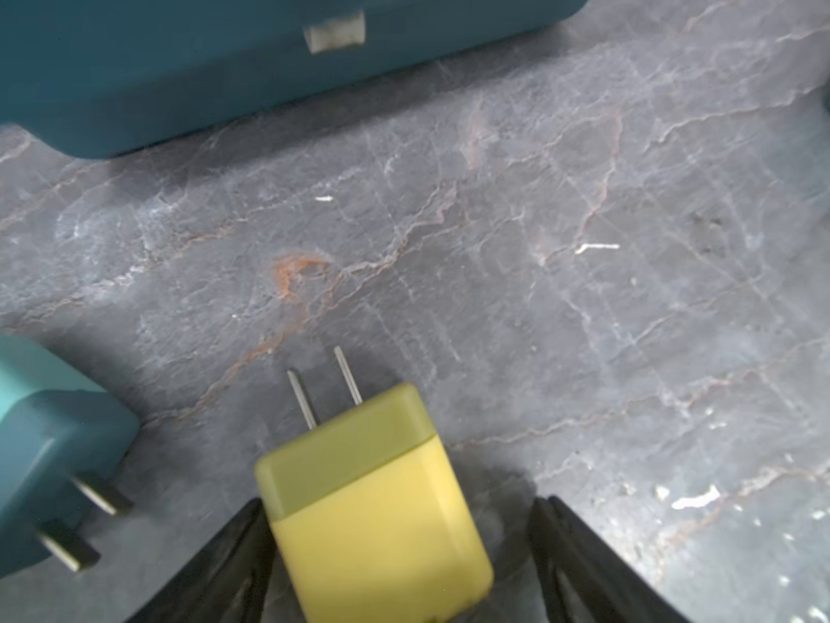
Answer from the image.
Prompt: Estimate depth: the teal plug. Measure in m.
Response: around 0.077 m

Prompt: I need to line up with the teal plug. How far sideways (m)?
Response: 0.089 m left

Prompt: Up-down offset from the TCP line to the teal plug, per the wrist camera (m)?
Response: 0.029 m up

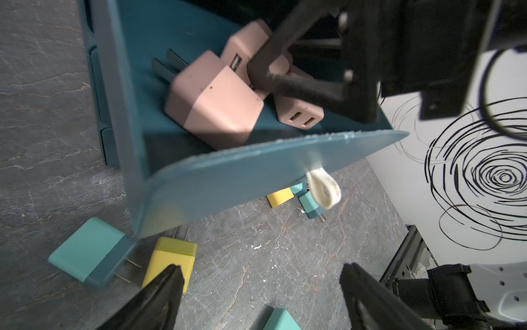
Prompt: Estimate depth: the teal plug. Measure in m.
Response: around 0.155 m

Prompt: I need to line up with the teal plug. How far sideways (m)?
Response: 0.144 m left

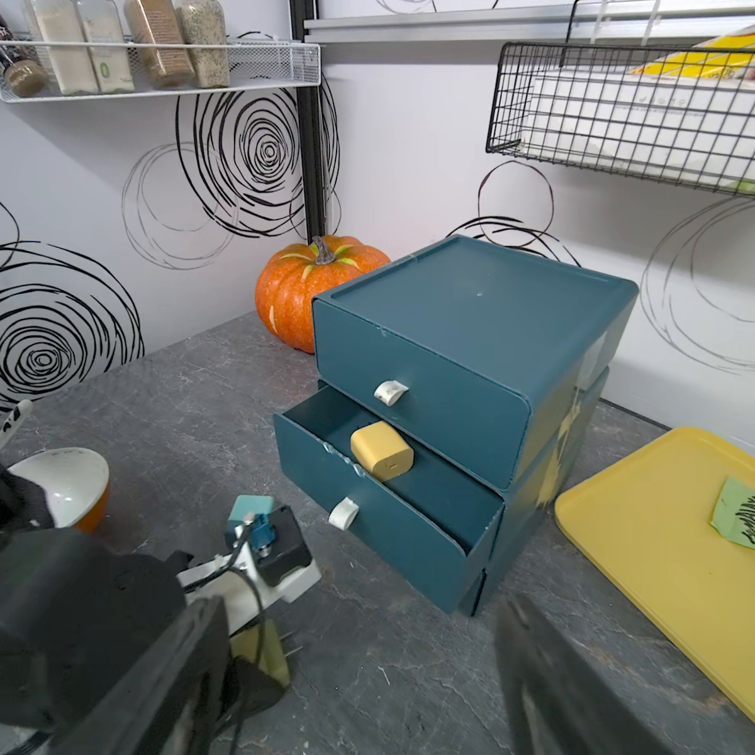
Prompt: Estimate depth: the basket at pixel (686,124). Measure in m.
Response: around 0.325 m

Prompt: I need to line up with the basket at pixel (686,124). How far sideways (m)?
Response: 0.249 m right

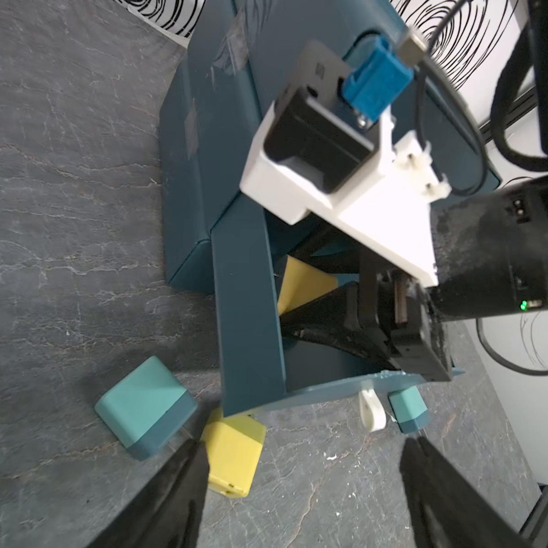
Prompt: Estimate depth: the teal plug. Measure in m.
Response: around 0.187 m

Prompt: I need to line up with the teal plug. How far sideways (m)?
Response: 0.098 m left

